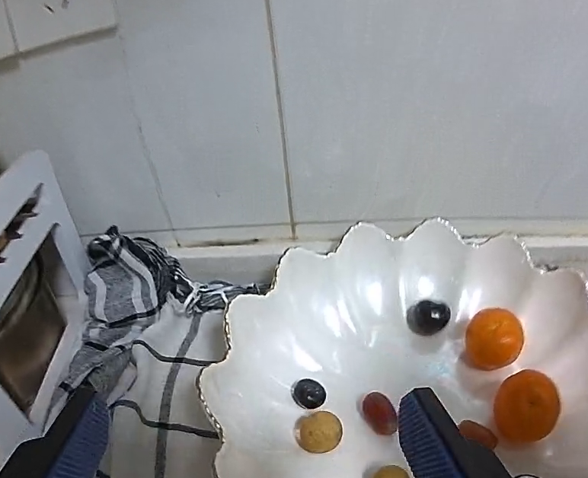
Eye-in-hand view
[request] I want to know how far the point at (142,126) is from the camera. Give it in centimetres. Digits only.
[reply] 34.1
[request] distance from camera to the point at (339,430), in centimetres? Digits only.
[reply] 27.5
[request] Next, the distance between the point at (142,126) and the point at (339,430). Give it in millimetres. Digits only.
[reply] 261
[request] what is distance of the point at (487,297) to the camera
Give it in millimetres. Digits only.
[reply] 346
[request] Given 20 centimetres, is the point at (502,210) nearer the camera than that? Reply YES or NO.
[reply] NO
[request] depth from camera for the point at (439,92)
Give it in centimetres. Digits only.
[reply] 31.8
